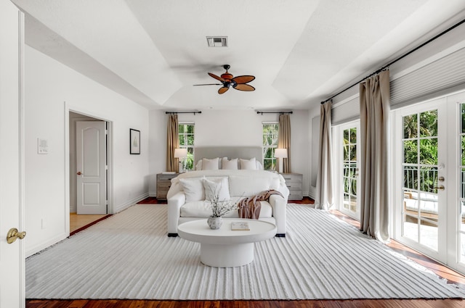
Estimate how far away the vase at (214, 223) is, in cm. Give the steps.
Opposite edges: (207, 222), (222, 222)
Real size: about 16.5 cm
Size in the image = 222 - 207 = 15 px
Focal length: about 260 px
Distance from the camera = focal length * real size / size in the image = 260 * 16.5 / 15 = 286.0 cm
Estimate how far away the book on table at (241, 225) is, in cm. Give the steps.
Opposite edges: (230, 226), (249, 226)
Real size: about 20.2 cm
Size in the image = 249 - 230 = 19 px
Distance from the camera = focal length * real size / size in the image = 260 * 20.2 / 19 = 276.4 cm
